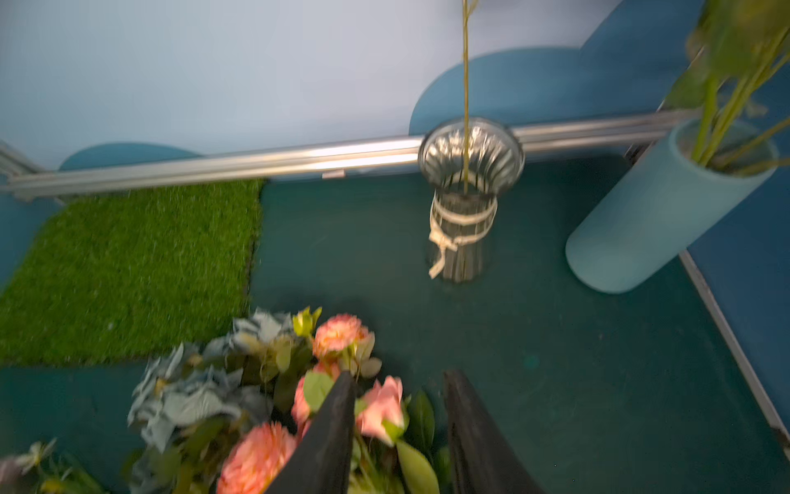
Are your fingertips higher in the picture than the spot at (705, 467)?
yes
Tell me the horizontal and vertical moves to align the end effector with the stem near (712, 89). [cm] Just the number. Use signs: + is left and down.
(-21.5, -8.6)
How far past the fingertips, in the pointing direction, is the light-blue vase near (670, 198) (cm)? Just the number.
17.6
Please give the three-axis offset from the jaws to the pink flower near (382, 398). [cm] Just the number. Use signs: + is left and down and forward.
(2.0, 21.7, 14.8)
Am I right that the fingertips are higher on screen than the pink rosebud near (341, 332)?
no
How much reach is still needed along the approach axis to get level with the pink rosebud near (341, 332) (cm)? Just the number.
20.7
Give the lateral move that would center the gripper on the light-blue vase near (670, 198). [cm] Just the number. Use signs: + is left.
-24.3
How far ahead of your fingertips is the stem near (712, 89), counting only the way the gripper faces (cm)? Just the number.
15.3
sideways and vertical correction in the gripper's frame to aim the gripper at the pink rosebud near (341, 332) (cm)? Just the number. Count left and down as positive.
(7.5, 17.9)
